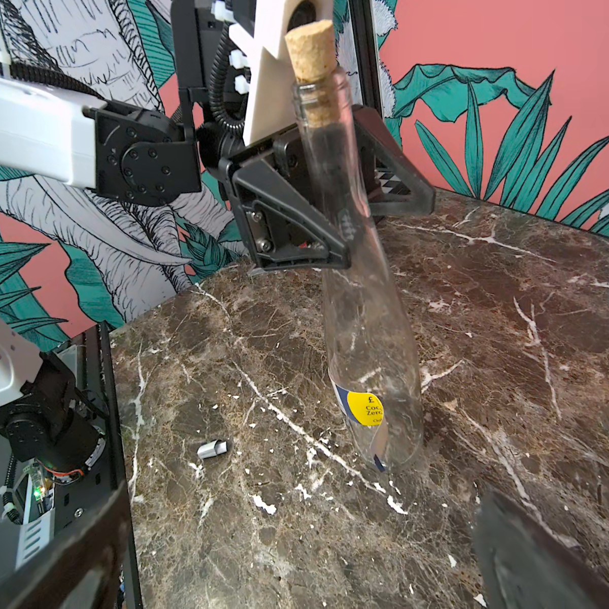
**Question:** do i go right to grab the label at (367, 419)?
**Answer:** yes

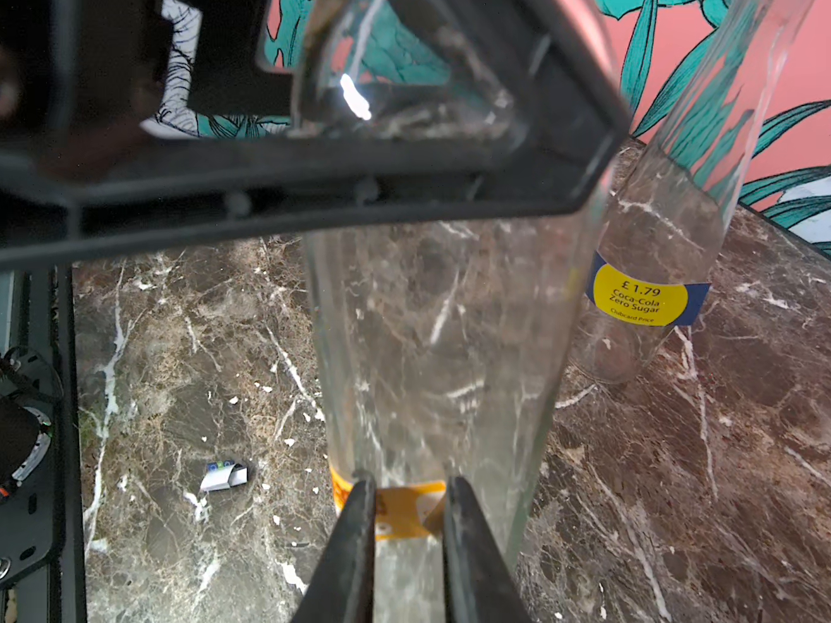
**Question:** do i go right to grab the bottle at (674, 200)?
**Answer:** yes

